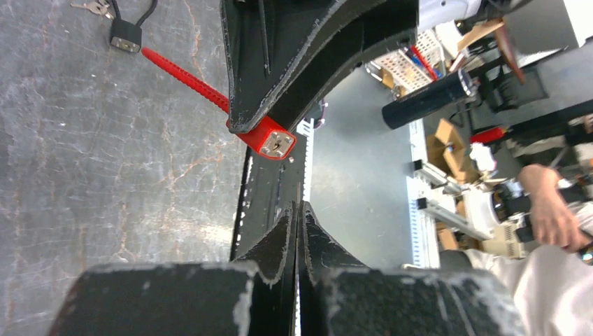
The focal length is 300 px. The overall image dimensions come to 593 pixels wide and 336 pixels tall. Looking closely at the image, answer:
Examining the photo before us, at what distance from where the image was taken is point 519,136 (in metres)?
3.857

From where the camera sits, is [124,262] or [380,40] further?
[124,262]

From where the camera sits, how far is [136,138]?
1.213 feet

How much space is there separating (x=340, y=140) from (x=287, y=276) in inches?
23.24

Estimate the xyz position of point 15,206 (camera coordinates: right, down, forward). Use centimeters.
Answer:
(-26.8, 3.5, 28.1)

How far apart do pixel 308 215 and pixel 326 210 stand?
0.443m

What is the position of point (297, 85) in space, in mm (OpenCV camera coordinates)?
(-2, -55, 198)

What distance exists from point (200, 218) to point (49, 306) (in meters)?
0.168

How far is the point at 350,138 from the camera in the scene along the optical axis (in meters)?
0.673

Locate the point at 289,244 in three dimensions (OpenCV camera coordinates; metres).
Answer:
(-0.003, 0.023, 0.091)

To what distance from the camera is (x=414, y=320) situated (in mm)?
30

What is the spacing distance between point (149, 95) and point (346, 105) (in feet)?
1.416

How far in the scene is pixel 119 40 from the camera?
1.230 feet

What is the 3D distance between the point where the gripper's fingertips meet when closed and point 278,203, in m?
0.341

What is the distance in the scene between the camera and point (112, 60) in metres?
0.377

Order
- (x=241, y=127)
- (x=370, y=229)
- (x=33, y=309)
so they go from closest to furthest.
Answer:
(x=241, y=127) < (x=33, y=309) < (x=370, y=229)

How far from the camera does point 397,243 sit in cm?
67.7

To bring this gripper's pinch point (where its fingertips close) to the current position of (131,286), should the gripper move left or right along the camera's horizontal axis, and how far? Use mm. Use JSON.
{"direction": "left", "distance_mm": 16}

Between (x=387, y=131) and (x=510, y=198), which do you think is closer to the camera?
(x=387, y=131)

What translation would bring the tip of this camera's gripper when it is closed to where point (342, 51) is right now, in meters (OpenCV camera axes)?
(0.028, -0.093, 0.041)

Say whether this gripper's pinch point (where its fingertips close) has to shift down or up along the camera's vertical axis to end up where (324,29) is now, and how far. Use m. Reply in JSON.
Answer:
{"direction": "up", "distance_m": 0.088}

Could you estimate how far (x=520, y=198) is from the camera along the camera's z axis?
0.889 m

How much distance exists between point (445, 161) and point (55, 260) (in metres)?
2.654

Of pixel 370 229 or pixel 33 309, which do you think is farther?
pixel 370 229

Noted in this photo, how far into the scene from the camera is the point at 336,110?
66.6cm

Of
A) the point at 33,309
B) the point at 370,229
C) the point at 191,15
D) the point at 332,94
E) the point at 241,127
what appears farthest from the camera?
the point at 332,94

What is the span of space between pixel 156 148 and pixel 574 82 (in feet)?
14.756
